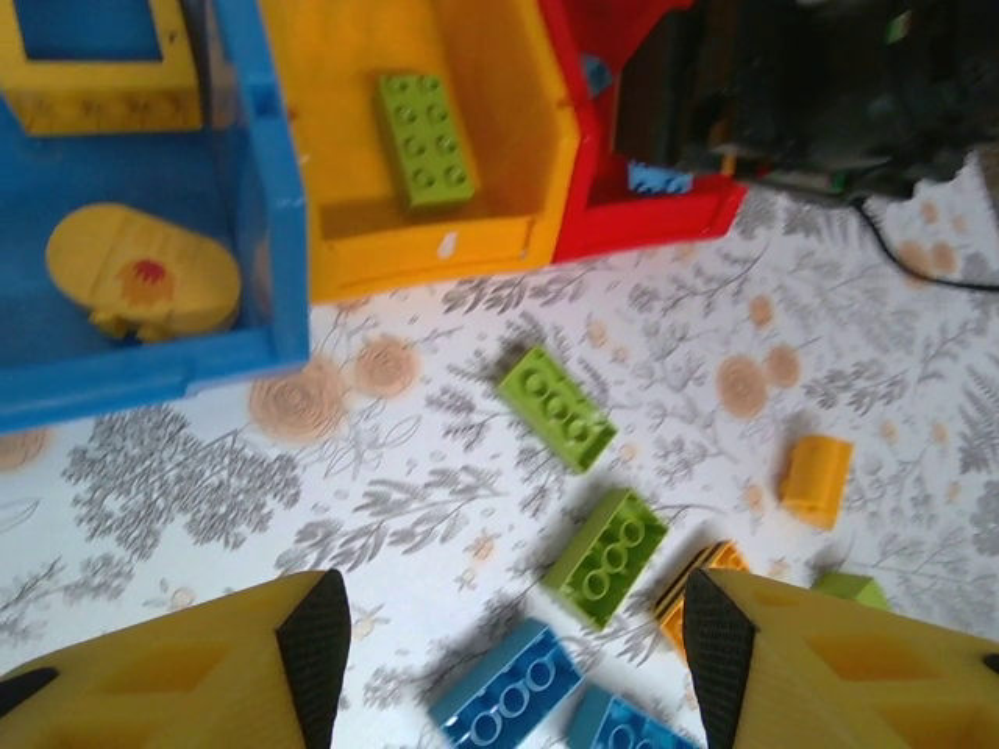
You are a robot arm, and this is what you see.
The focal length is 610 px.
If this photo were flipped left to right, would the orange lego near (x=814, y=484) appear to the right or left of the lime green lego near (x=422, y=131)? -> Left
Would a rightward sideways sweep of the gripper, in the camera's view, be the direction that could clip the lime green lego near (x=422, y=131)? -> No
